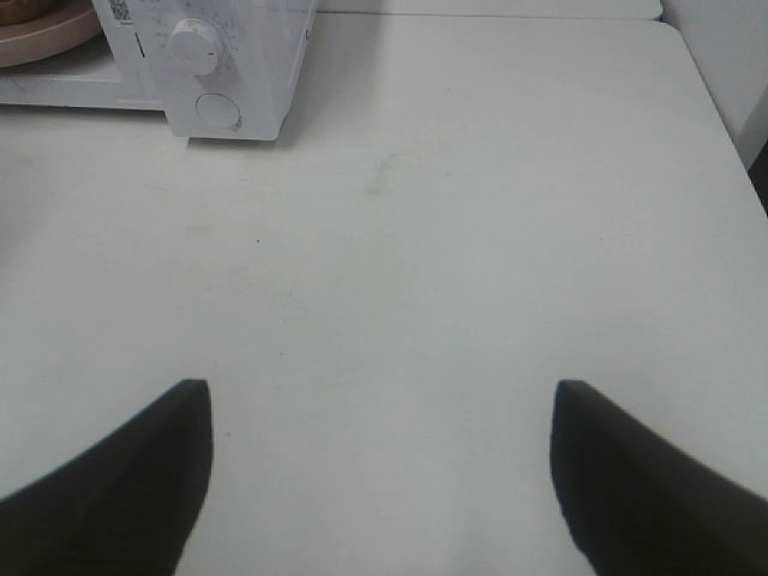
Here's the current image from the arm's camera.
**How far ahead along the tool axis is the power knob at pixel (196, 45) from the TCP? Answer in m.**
That'd be 0.360 m.

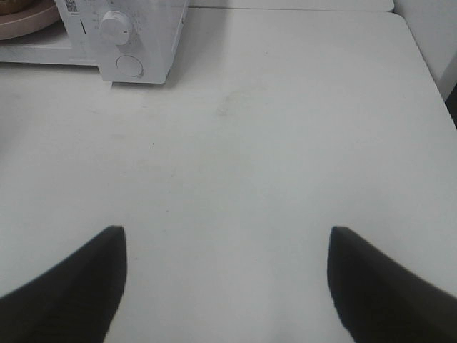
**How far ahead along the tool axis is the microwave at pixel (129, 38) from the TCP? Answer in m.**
That'd be 0.381 m.

